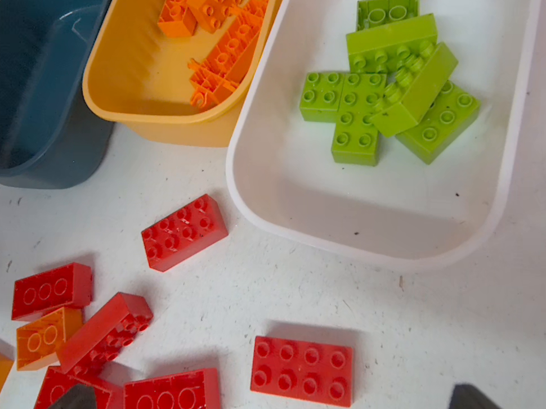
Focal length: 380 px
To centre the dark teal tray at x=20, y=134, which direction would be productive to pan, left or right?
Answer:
left
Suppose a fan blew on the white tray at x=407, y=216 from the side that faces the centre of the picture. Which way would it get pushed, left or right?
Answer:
right
